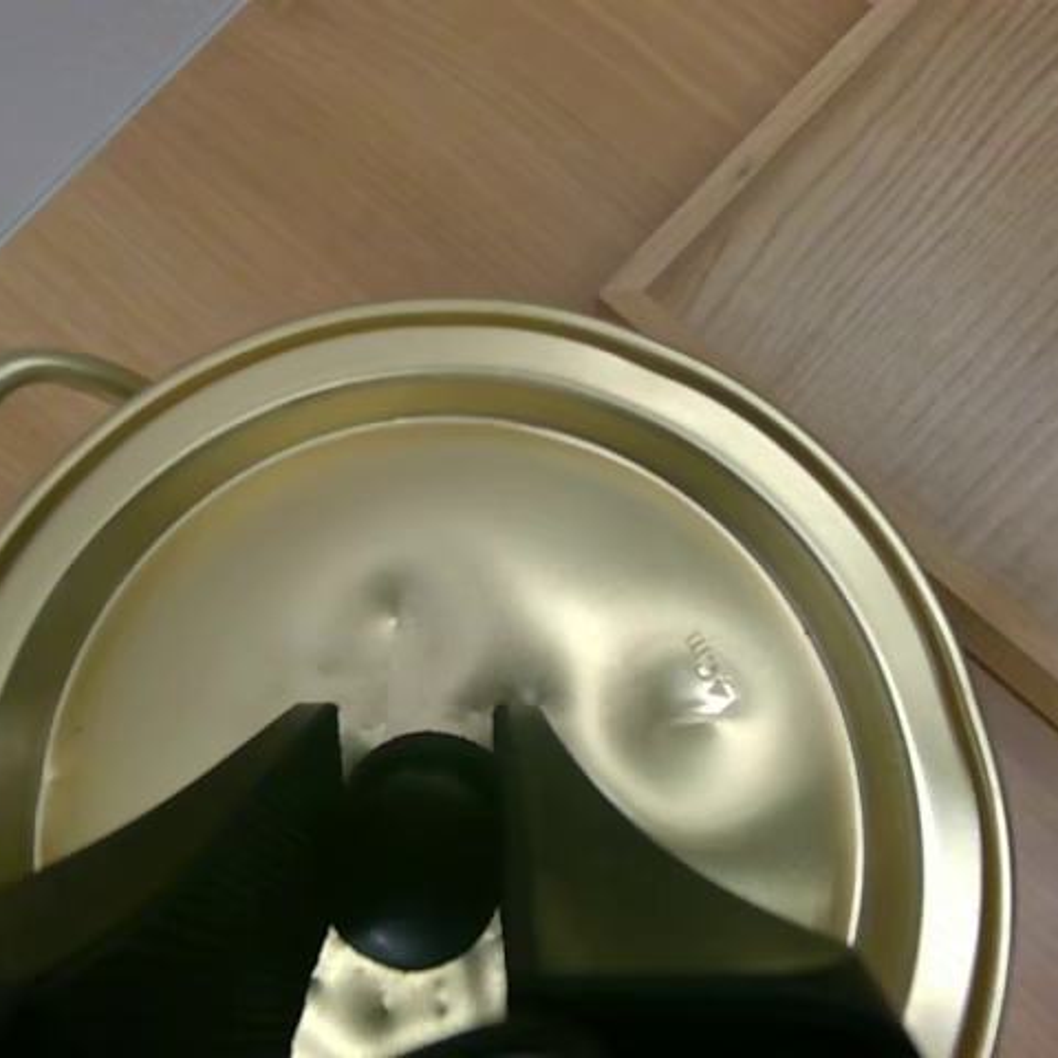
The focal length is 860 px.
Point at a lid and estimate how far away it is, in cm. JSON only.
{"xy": [422, 516], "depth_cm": 14.5}
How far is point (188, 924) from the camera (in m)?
0.074
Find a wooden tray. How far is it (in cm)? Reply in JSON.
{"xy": [942, 258], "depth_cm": 21.6}
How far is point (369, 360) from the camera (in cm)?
14.0
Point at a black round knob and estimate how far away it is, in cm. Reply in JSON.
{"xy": [413, 865], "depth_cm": 11.5}
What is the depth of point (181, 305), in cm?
24.0
